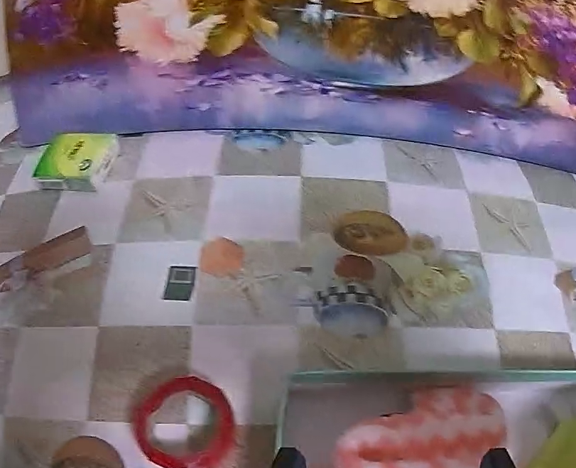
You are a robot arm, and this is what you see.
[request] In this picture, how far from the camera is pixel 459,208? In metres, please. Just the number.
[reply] 0.331
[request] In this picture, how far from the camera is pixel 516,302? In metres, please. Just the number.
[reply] 0.282
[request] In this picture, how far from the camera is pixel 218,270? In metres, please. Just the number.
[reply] 0.291
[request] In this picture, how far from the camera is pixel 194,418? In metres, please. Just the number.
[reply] 0.234
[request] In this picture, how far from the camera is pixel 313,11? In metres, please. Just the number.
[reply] 0.309
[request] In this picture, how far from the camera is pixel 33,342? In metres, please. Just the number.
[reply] 0.261
